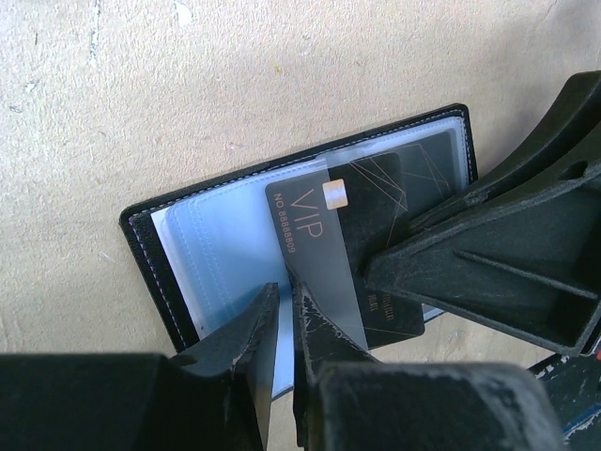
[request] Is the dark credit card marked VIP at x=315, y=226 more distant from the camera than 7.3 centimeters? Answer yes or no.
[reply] Yes.
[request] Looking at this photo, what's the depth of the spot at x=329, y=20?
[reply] 14.2 centimeters.
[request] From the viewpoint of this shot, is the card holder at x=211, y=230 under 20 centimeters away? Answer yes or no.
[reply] Yes.
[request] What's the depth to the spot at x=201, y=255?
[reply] 13.7 centimeters.
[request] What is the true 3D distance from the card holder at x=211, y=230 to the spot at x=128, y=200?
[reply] 3.1 centimeters.
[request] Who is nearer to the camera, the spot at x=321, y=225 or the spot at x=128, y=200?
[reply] The spot at x=128, y=200.
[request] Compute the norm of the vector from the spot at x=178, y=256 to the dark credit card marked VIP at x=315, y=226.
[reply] 5.4 centimeters.
